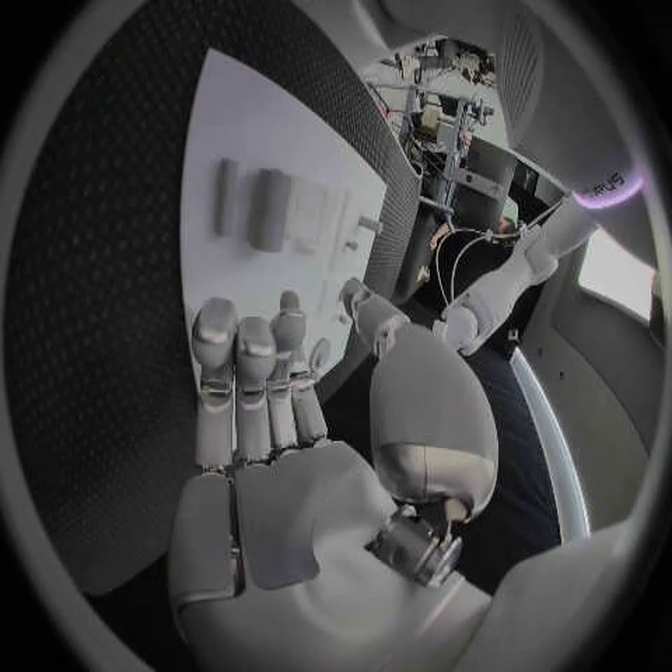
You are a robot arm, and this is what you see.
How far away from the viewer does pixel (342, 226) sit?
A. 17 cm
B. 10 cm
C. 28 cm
C
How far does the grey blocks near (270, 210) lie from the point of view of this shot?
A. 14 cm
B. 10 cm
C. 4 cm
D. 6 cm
A
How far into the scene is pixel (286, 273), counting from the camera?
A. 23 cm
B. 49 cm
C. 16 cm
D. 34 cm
A
